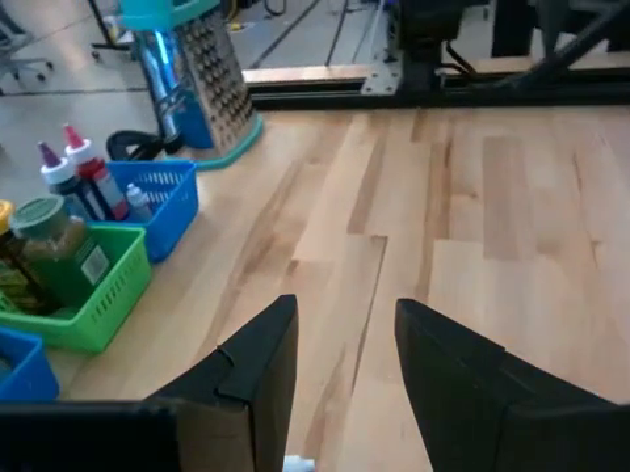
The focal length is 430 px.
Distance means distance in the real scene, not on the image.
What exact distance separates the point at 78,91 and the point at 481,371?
420.0 cm

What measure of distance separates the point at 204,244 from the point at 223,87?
0.749 feet

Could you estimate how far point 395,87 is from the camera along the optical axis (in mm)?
621

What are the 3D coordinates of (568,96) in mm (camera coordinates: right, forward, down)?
(328, 552, -181)

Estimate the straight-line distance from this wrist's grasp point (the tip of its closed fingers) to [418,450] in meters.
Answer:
0.201

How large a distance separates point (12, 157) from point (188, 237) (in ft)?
9.764

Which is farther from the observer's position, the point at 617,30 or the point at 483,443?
the point at 617,30

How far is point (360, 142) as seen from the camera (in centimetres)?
56.5

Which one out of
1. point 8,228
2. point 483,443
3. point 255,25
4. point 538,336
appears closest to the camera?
point 483,443

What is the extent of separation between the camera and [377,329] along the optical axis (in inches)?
13.32

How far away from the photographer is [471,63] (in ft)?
2.262

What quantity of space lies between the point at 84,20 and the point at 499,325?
6.000 meters

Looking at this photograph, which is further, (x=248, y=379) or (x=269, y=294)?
(x=269, y=294)

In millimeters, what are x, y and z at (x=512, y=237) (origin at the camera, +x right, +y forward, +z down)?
(181, 393, 2)

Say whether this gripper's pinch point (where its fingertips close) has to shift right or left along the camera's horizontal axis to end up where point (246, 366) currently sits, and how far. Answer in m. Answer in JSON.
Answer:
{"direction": "left", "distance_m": 0.020}

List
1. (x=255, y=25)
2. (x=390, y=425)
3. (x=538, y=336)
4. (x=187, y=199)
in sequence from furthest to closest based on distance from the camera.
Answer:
(x=255, y=25) > (x=187, y=199) > (x=538, y=336) > (x=390, y=425)

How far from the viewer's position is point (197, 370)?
6.7 cm

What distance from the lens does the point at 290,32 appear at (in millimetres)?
3751

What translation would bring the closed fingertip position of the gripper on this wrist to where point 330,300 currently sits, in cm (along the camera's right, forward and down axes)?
(0.4, 25.8, 3.6)

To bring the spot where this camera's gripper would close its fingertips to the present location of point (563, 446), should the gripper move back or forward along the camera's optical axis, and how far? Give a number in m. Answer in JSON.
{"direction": "back", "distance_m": 0.063}

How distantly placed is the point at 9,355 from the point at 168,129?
347 mm

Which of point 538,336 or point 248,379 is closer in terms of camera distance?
point 248,379

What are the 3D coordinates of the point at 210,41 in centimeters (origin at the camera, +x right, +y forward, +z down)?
(-13.0, 52.5, -24.2)

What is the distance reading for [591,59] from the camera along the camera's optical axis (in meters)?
0.620

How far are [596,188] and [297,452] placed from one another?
382 millimetres

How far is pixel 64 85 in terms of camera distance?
3.689 metres

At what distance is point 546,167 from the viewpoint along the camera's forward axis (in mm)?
466
